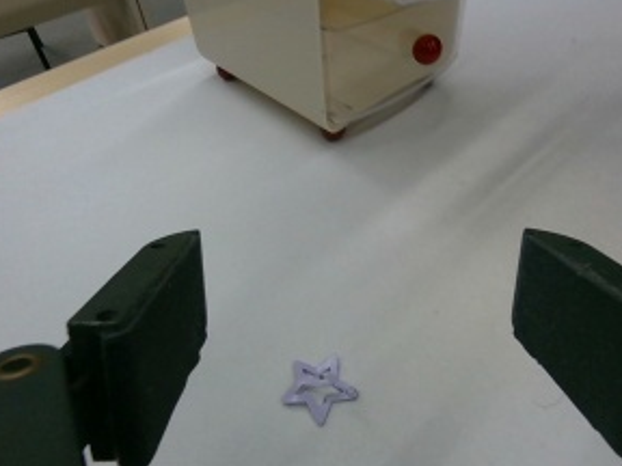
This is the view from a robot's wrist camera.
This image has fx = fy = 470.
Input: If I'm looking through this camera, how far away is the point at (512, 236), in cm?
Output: About 24 centimeters.
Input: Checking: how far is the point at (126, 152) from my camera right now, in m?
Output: I'd say 0.33 meters.
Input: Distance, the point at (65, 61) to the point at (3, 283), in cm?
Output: Estimated: 216 centimeters.
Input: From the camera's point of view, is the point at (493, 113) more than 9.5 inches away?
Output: Yes.
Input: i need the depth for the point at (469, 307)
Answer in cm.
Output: It's roughly 22 centimeters from the lens.
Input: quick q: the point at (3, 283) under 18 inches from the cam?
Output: Yes.
